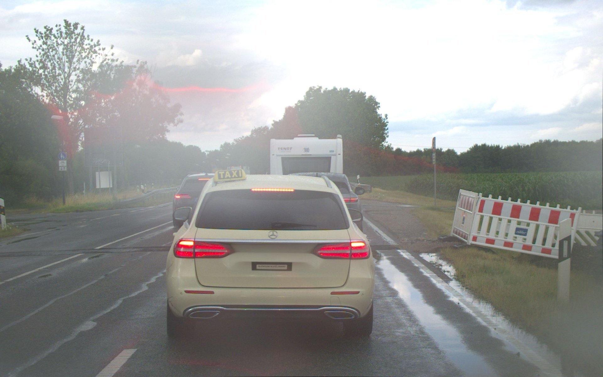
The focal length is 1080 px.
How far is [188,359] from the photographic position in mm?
8573

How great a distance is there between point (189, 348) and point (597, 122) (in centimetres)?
517

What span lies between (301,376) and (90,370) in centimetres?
164

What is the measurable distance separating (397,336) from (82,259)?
10.1 metres

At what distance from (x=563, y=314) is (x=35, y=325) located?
17.1 ft

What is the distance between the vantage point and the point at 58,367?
8425 millimetres

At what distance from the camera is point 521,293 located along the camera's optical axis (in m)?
12.6

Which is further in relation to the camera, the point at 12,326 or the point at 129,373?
the point at 12,326

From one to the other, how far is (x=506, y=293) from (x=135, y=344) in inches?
198

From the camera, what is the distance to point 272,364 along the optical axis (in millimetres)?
8548

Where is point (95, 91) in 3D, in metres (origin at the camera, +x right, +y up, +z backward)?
(-14.00, 6.36, -73.75)

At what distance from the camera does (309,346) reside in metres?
8.58

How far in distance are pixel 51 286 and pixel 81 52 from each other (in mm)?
57932

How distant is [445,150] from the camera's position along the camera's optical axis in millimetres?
42988

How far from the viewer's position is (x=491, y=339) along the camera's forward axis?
973 centimetres

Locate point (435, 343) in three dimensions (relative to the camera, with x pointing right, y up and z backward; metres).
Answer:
(1.23, -1.43, -9.71)

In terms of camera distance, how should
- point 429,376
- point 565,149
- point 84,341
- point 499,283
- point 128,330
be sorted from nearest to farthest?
1. point 429,376
2. point 84,341
3. point 128,330
4. point 565,149
5. point 499,283

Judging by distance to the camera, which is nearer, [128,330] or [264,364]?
[264,364]

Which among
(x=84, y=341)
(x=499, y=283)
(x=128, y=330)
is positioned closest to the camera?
(x=84, y=341)

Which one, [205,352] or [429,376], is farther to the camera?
[205,352]

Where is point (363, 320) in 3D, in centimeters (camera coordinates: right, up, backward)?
(51, -108, -857)

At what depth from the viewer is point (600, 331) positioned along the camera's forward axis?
9.50m

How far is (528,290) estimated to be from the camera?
42.2 feet
